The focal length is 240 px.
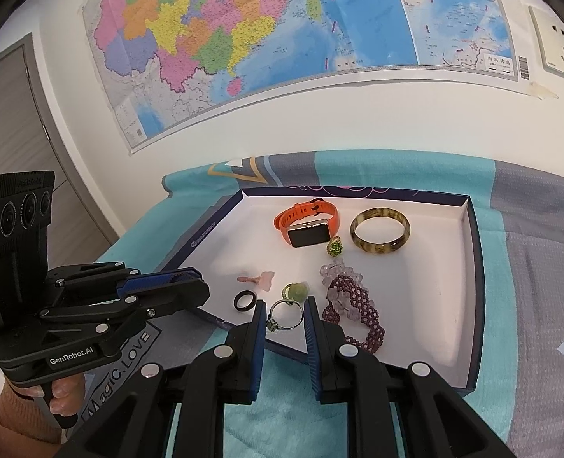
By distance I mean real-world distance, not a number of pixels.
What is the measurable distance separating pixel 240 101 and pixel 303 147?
0.439 feet

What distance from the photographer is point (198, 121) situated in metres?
0.424

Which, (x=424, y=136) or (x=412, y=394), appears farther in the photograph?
(x=424, y=136)

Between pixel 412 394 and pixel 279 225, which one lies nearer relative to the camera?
pixel 412 394

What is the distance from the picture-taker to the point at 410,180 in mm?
271

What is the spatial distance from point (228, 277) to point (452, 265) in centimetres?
22.1

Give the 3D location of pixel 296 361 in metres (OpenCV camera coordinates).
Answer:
(0.010, 0.096, 0.154)

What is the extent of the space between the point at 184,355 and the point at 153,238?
10.74 inches

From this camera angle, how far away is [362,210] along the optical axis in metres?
0.254

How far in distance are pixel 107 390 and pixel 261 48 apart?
1.557 ft

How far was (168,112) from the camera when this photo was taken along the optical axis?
44.4cm

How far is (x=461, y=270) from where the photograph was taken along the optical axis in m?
0.160

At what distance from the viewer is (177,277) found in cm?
14.7

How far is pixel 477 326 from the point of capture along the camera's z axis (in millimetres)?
103

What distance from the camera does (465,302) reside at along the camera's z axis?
137 millimetres

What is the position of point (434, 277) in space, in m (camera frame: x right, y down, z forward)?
(0.127, 0.038, 0.167)

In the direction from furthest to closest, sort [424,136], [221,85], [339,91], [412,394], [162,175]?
[162,175] > [221,85] > [339,91] > [424,136] > [412,394]

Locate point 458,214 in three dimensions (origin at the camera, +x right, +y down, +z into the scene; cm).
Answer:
(18.3, -1.9, 19.9)

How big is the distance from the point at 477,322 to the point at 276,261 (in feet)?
0.625

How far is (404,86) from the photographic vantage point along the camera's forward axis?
224 millimetres

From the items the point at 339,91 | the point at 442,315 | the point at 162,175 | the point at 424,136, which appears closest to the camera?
the point at 442,315

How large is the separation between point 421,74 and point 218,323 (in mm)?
340

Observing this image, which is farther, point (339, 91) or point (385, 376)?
point (339, 91)
